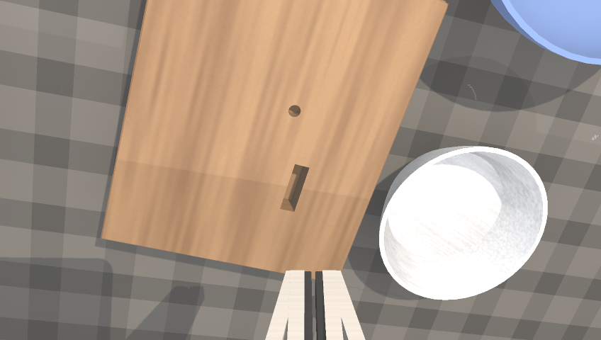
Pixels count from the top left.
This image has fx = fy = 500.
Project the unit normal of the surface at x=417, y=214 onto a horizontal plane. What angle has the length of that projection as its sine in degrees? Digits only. 0
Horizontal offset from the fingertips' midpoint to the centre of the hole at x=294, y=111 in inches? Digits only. 0.6
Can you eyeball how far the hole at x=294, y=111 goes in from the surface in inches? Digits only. 0.2
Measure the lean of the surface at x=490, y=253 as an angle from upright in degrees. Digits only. 22
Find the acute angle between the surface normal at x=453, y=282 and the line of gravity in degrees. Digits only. 70
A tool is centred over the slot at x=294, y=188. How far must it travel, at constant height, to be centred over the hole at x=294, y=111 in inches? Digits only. 1.1
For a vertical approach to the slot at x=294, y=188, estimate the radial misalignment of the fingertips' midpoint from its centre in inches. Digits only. 0.6
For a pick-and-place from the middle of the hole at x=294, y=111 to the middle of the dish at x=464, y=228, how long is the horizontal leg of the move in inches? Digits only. 3.2
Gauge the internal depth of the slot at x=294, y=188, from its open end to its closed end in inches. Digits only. 0.4
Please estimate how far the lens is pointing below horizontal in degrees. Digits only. 65
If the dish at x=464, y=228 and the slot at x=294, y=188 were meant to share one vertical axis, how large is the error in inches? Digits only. 2.7
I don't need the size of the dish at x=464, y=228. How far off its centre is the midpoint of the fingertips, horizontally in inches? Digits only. 3.1
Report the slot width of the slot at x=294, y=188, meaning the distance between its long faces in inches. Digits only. 0.2
